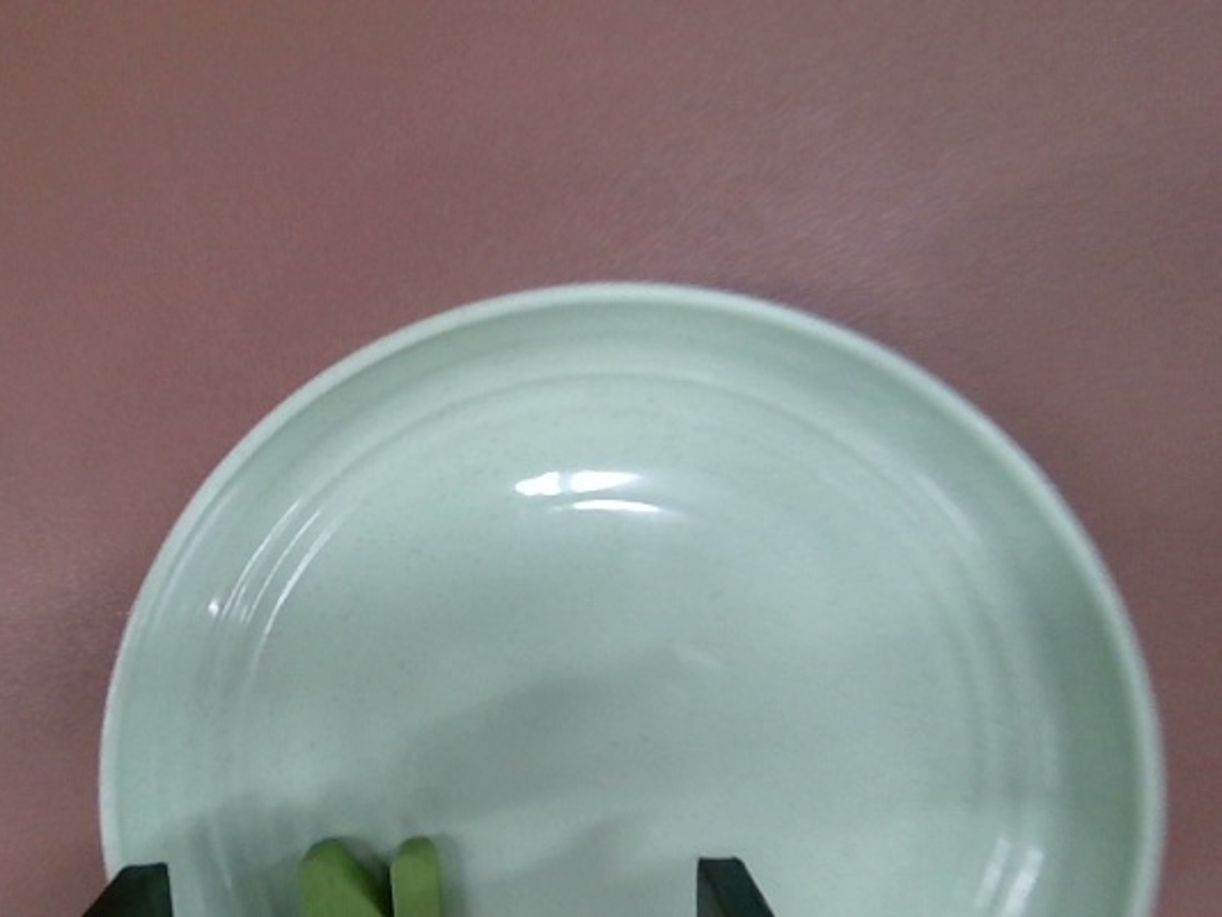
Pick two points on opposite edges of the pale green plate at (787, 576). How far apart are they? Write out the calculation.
Real size: about 19.2 cm
Edge pixels: (111, 692), (1149, 692)
Size in pixels = 1149 - 111 = 1038 px
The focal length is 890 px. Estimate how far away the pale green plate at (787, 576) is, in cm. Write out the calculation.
Depth = focal length * real size / size in pixels = 890 * 19.2 / 1038 = 16.5 cm
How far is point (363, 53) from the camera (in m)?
0.183
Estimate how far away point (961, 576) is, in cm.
17.4
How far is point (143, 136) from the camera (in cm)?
18.8
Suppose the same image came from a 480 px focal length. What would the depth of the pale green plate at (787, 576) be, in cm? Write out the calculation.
Depth = focal length * real size / size in pixels = 480 * 19.2 / 1038 = 8.9 cm
